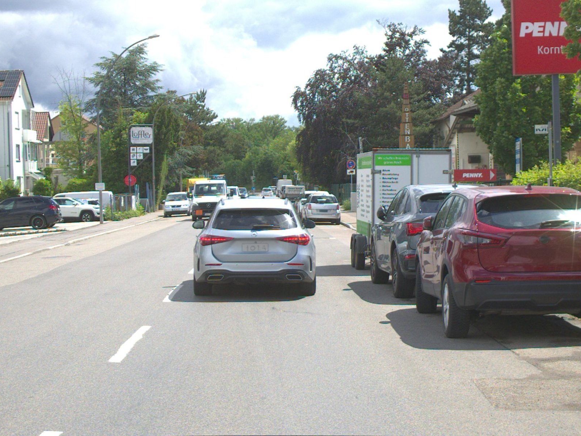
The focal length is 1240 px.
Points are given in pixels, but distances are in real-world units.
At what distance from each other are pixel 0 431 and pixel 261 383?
8.94 ft

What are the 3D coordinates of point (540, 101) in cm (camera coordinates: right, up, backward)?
(836, 388, -4172)

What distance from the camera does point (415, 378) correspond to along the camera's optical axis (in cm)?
1069

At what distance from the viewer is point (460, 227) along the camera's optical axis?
14.0 meters

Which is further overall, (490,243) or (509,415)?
(490,243)

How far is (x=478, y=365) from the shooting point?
37.7ft

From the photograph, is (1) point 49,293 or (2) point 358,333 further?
(1) point 49,293

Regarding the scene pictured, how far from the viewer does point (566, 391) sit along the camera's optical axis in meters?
9.84

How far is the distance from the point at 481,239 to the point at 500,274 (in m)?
0.41

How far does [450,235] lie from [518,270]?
6.67 ft

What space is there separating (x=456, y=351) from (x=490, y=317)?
725 mm

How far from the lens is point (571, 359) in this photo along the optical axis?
38.4ft

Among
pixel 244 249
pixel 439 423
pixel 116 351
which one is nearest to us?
pixel 439 423

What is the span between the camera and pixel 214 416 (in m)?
8.77

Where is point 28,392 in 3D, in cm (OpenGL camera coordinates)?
(-207, -138, -984)

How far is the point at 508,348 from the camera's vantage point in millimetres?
12728

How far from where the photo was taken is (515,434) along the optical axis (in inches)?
322

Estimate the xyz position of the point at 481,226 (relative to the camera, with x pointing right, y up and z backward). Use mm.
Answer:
(1946, -83, -12695)

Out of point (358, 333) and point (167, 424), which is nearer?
point (167, 424)

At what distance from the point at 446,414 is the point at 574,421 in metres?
0.88

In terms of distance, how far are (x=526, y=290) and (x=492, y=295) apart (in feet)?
1.13

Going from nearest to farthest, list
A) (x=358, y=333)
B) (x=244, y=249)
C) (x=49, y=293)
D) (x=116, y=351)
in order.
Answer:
(x=116, y=351), (x=358, y=333), (x=244, y=249), (x=49, y=293)

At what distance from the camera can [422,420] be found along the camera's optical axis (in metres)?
8.73
